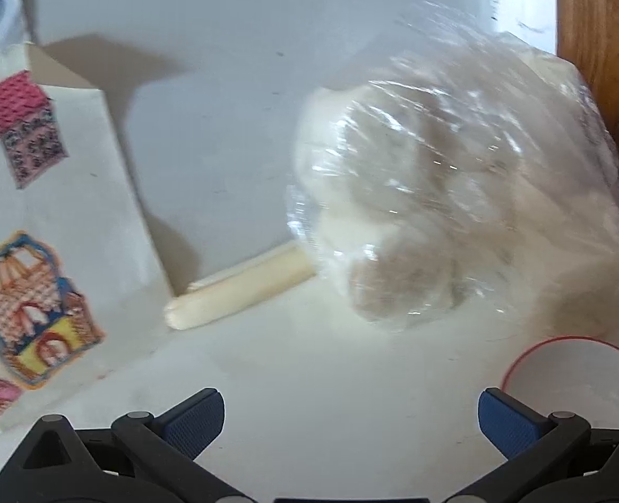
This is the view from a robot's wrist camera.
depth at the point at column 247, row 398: 21.9 cm
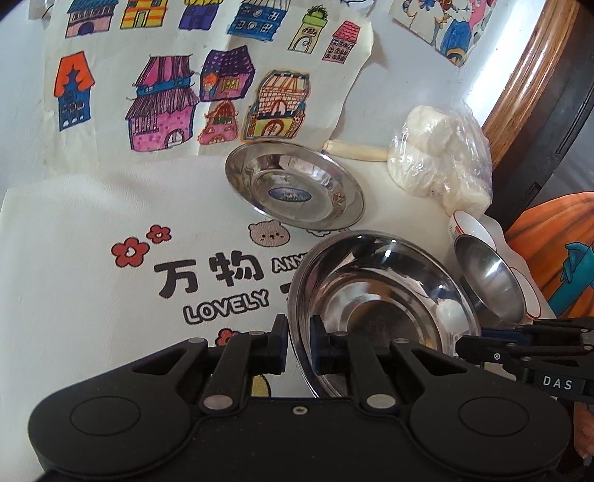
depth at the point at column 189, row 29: 18.3 cm
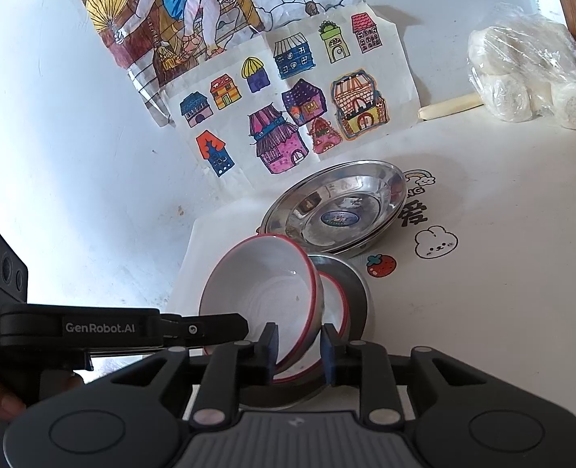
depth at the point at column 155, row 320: 12.7 cm
